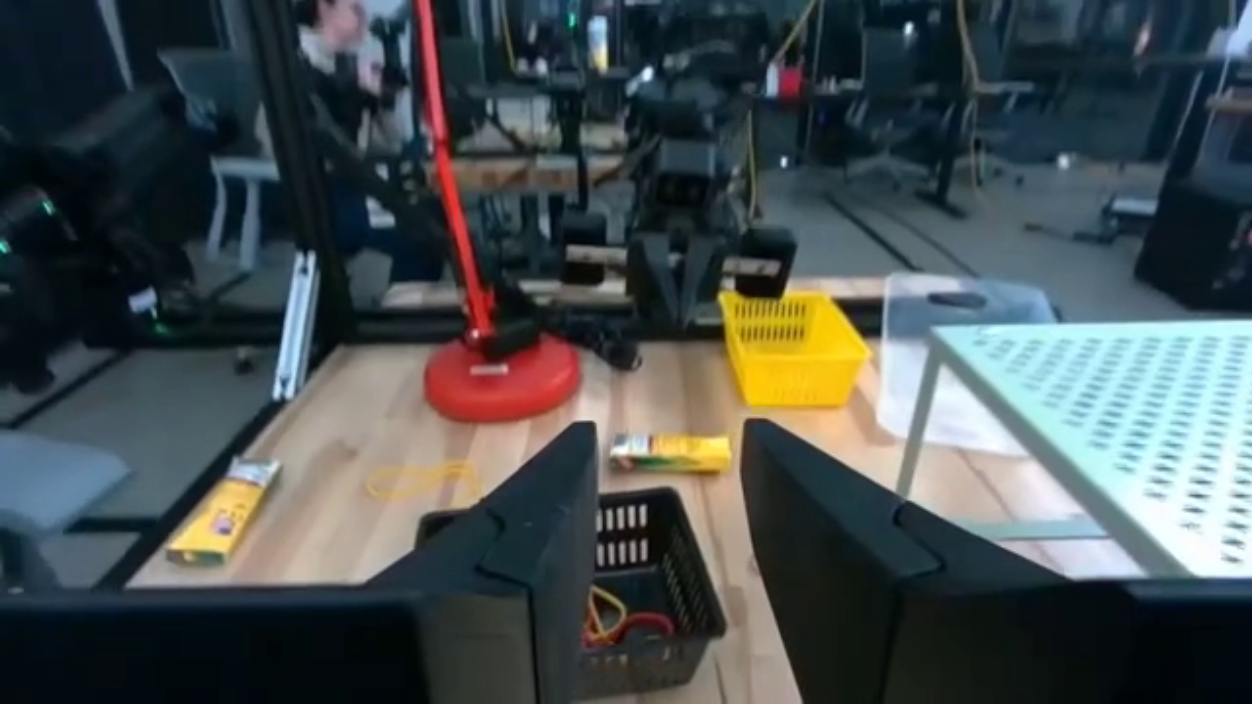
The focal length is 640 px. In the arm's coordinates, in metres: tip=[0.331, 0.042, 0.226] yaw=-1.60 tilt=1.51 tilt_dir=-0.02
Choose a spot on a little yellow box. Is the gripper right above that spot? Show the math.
Little yellow box: at (210, 536)
Spot straight below the gripper: below the picture
Error right in the picture ≈ -0.294 m
Error up in the picture ≈ 0.235 m
Picture right, in the arm's axes = (cos(yaw), sin(yaw)) = (cos(-1.60), sin(-1.60)) = (-0.029, -1.000)
Picture up, in the arm's axes = (-sin(yaw), cos(yaw)) = (1.000, -0.029)
Move = error right × picture right + error up × picture up = -0.294 × (-0.029, -1.000) + 0.235 × (1.000, -0.029) = (0.244, 0.287) m
New position = tip + move = (0.331, 0.042) + (0.244, 0.287) = (0.575, 0.329) m
Length of the move = √(0.244² + 0.287²) = 0.377 m
Lined up (within 0.02 m)? 0.377 ≥ 0.02, so no
